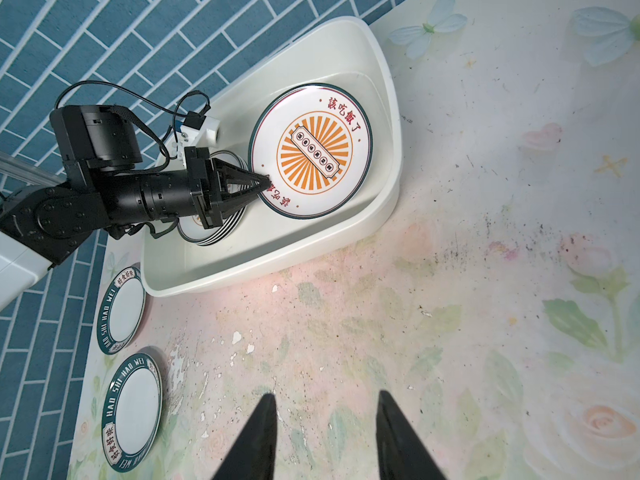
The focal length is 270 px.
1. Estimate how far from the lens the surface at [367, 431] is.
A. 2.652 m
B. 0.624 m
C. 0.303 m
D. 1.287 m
C
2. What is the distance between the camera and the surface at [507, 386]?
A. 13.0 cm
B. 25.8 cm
B
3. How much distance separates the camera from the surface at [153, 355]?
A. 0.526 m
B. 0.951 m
A
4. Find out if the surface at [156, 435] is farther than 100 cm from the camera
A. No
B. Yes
A
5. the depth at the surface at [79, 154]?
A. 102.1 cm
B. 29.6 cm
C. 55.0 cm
B
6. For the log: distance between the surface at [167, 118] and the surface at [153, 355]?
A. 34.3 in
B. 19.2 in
B
